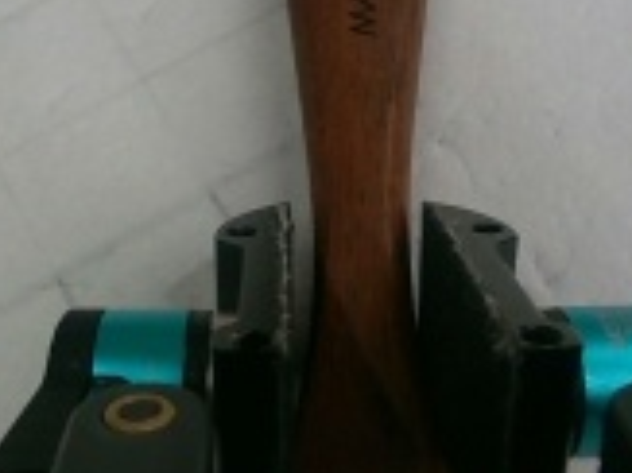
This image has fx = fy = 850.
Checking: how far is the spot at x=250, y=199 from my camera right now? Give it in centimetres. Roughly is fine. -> It's roughly 12 cm from the lens.
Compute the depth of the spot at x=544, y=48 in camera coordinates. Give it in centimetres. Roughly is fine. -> Roughly 12 cm from the viewpoint.
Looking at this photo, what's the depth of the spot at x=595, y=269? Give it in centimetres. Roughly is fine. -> The spot at x=595, y=269 sits about 11 cm away.
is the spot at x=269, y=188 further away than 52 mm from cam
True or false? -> true
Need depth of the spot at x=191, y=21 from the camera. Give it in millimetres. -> The depth is 124 mm.
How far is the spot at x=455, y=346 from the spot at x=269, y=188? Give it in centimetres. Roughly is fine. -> About 4 cm.
